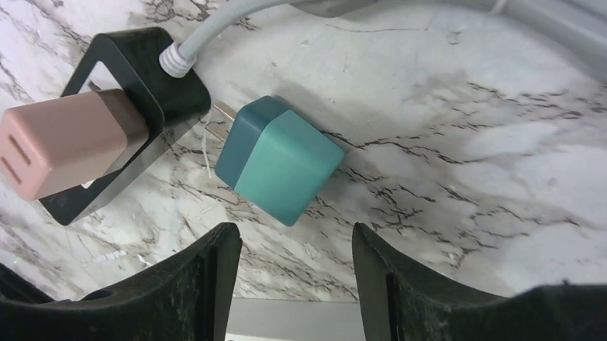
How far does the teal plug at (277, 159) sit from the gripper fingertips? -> 3.3 cm away.
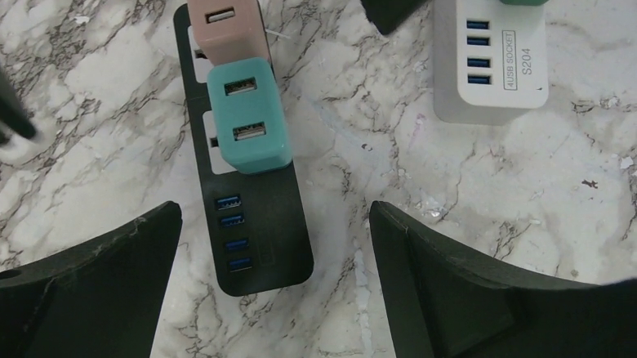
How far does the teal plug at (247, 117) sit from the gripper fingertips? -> 4.1 cm away.
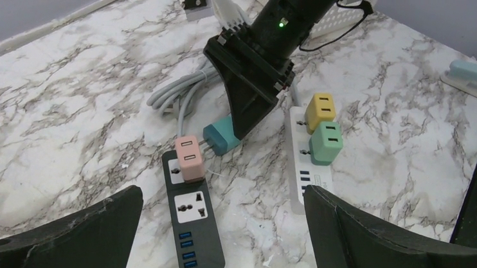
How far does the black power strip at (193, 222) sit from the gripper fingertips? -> 17.9 cm away.
